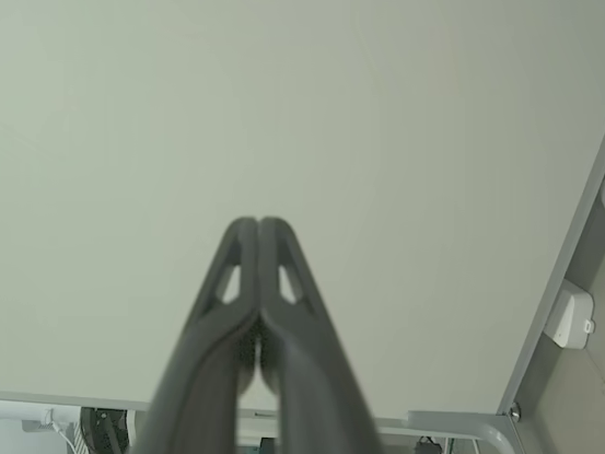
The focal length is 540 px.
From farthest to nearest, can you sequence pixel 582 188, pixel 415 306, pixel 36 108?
pixel 415 306 > pixel 582 188 > pixel 36 108

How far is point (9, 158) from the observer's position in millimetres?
702

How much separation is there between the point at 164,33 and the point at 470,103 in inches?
15.46

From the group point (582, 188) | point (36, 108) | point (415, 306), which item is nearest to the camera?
point (36, 108)

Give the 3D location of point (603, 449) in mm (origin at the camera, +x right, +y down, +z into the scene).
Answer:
(447, 331, 827)

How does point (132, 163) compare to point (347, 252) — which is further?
point (347, 252)

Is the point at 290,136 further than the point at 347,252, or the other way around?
the point at 347,252

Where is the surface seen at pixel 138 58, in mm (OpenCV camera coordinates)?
(-203, -208, 639)

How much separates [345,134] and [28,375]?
2.300ft

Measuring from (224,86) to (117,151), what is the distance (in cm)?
17.4

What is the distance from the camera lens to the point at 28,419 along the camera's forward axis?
1.055 m

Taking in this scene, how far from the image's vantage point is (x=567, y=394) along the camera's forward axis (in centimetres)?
93.1

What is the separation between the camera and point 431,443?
146.6 centimetres

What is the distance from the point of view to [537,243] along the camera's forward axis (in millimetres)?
812

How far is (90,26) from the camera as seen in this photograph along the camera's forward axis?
61.6cm

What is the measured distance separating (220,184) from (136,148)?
12.4 centimetres

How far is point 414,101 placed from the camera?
0.686 meters

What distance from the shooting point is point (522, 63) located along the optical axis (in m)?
0.666

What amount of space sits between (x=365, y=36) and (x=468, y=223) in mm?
313

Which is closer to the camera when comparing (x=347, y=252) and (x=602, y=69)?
(x=602, y=69)

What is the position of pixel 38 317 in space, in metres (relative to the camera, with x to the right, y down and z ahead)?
(-0.434, 0.150, 0.856)

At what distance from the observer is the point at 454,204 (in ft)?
2.522

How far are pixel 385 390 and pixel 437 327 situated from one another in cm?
16.0
